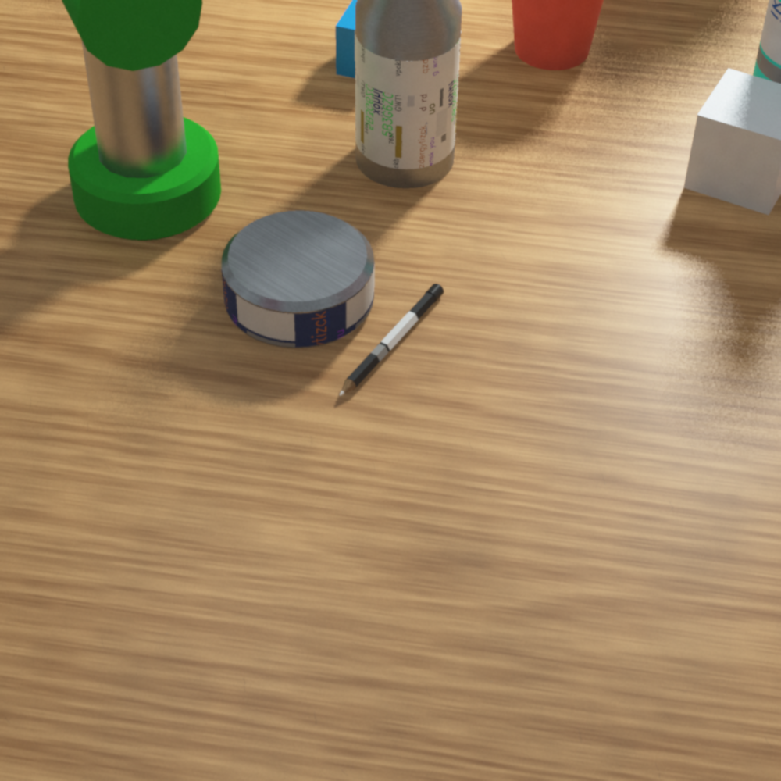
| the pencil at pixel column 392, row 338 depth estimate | 85 cm |
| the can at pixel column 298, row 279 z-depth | 84 cm |
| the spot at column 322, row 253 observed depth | 85 cm |
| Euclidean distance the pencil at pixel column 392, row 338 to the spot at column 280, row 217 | 10 cm |
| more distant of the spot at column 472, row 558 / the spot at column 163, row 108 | the spot at column 163, row 108 |
